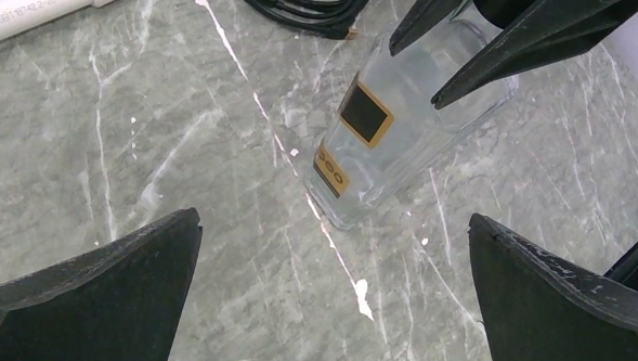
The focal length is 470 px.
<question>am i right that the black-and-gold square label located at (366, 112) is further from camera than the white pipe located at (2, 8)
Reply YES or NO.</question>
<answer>NO</answer>
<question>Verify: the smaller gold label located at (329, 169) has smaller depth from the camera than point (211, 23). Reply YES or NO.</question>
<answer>YES</answer>
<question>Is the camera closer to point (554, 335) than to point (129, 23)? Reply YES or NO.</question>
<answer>YES</answer>
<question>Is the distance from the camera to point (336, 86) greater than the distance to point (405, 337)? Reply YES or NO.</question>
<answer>YES</answer>
